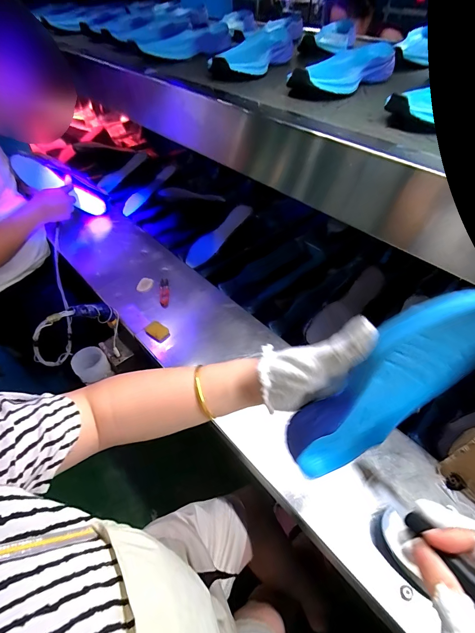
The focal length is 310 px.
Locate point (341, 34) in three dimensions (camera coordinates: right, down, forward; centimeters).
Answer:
(27.7, -75.4, 83.0)

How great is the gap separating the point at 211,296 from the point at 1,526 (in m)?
0.64

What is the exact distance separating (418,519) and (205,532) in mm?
439

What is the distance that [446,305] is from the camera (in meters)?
0.23

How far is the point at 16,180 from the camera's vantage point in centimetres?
100.4

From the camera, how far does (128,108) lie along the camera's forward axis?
736 millimetres

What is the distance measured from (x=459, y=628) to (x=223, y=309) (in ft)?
2.09

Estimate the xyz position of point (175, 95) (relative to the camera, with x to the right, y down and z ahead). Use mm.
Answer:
(-115, -409, 575)

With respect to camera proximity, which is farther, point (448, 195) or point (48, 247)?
point (48, 247)

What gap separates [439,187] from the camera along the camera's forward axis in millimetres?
533

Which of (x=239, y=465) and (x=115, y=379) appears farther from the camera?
(x=239, y=465)

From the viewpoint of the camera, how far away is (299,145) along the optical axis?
0.42 meters

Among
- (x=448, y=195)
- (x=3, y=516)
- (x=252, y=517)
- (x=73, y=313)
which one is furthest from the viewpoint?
(x=252, y=517)

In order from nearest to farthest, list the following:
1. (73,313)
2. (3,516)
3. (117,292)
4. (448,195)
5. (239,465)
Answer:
(3,516)
(448,195)
(73,313)
(117,292)
(239,465)

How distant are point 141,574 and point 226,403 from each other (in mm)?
158

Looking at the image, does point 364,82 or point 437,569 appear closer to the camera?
point 437,569

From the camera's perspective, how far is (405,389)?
0.30m

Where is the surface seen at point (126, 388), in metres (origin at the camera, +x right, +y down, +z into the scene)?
(-0.122, 0.079, 0.340)

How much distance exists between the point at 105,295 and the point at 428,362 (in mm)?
741

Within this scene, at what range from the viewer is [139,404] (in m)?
0.33

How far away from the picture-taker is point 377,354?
0.854ft

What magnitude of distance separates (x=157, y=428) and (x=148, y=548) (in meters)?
0.12

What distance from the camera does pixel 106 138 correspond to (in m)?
1.50
